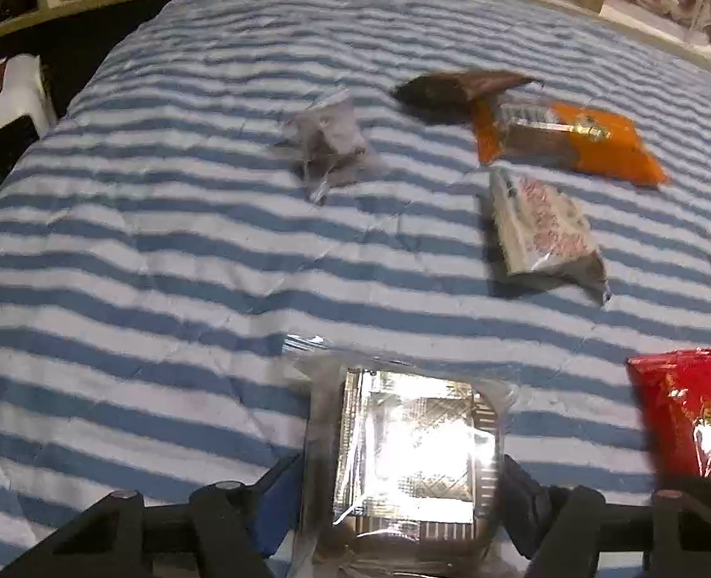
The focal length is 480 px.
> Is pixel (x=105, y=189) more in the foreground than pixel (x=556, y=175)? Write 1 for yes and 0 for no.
1
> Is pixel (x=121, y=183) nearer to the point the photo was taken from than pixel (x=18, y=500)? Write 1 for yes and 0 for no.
0
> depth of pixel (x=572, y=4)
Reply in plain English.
Pixel (x=572, y=4) has a depth from the camera of 44.3 cm.
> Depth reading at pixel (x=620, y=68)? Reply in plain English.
Along the camera's viewing axis, pixel (x=620, y=68) is 36.5 cm out.
